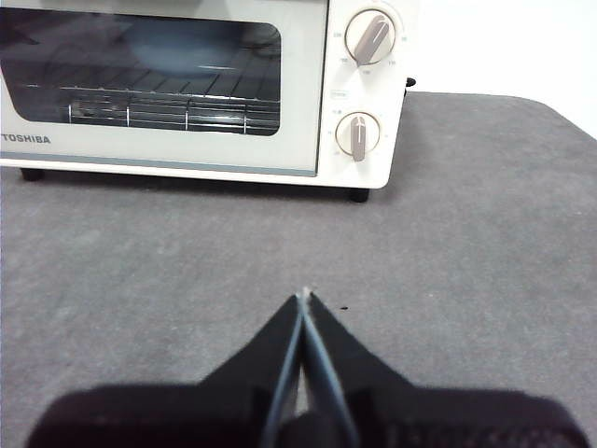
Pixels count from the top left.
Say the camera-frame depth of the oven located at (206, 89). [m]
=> ~0.336 meters
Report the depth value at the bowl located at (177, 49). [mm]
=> ~319 millimeters
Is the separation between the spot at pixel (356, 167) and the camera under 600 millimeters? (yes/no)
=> Yes
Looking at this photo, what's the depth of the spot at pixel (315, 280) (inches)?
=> ~12.3 inches
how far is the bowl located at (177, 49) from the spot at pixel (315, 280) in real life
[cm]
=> ~20.3 centimeters
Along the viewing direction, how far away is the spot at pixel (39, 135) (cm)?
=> ~35.8 centimeters
